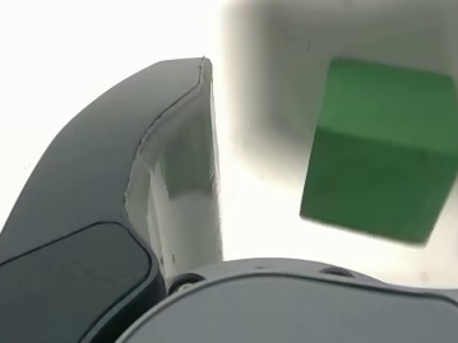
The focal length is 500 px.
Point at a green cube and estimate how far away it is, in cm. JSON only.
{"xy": [389, 140], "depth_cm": 13.6}
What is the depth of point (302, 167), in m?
0.205
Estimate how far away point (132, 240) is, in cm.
7.2
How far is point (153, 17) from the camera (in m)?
0.182
